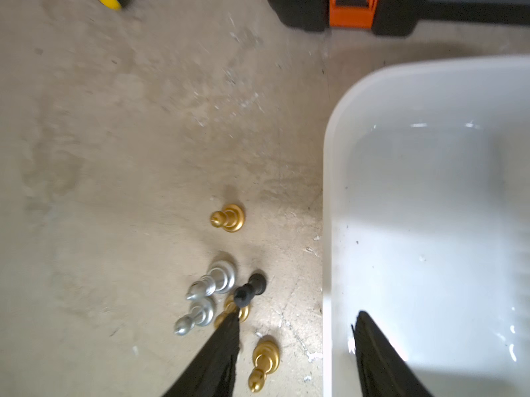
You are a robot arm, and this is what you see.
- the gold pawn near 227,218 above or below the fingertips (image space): above
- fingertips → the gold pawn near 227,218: 4.5 inches
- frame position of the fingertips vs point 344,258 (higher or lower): lower
